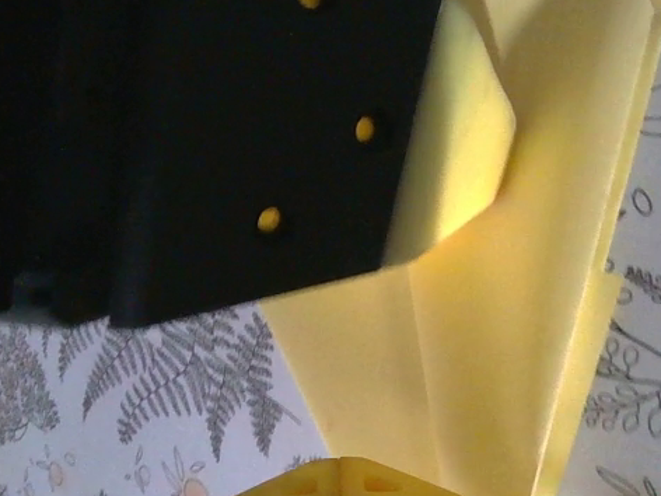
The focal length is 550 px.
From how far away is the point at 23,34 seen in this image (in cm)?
5.7

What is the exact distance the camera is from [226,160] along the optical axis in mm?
63

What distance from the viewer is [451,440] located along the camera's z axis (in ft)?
0.366

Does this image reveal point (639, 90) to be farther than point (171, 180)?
Yes

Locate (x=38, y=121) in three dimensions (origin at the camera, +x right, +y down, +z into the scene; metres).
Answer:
(-0.031, -0.013, 0.058)

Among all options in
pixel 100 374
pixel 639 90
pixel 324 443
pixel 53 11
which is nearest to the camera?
pixel 53 11

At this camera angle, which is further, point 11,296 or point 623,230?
point 623,230

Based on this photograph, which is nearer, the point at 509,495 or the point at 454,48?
the point at 454,48

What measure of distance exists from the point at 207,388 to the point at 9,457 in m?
0.136

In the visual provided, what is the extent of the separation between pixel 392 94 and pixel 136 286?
1.51 inches

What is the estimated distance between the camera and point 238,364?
0.477 feet

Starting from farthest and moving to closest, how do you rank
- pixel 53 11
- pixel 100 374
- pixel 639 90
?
pixel 100 374 → pixel 639 90 → pixel 53 11

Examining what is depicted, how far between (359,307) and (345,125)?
6.2 cm

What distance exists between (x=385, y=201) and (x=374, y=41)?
19 mm

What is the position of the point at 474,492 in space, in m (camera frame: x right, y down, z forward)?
(0.029, 0.050, 0.109)

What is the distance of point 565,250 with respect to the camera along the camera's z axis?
0.316 ft

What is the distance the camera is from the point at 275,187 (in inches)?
2.58

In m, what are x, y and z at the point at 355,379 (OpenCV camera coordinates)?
(0.006, 0.030, 0.125)

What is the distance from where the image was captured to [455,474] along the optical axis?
111mm

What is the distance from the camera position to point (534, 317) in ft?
0.327

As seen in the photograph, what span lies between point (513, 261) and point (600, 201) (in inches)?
0.71

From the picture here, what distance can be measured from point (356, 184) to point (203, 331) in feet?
0.318

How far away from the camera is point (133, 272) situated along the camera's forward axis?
0.063 meters
